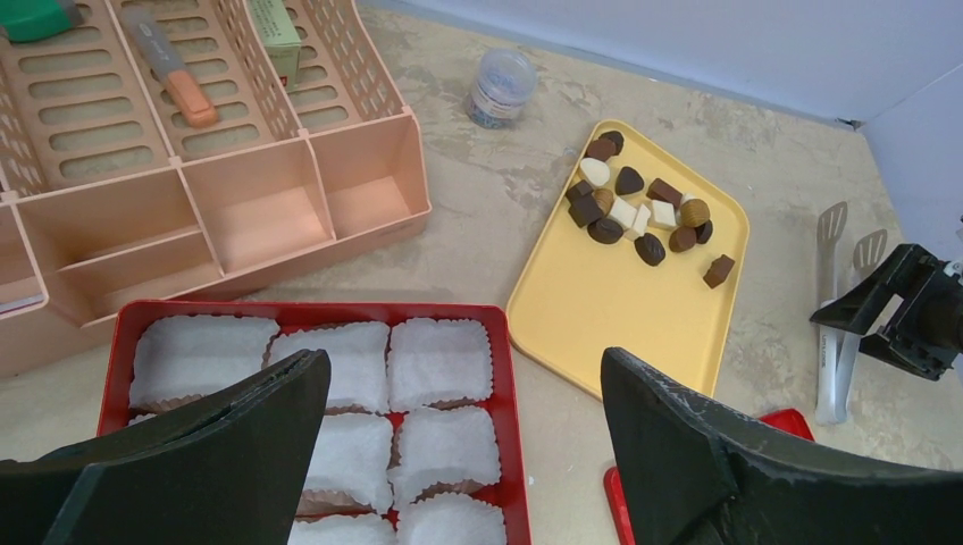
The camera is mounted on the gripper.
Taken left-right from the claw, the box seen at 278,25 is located 161 millimeters to the left.
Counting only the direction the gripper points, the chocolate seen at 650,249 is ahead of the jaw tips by 277 millimeters.
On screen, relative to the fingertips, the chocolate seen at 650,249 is higher.
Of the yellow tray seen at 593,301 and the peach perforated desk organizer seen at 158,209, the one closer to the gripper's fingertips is the peach perforated desk organizer.
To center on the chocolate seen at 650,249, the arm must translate right.
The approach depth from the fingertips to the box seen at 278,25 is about 330 millimeters.
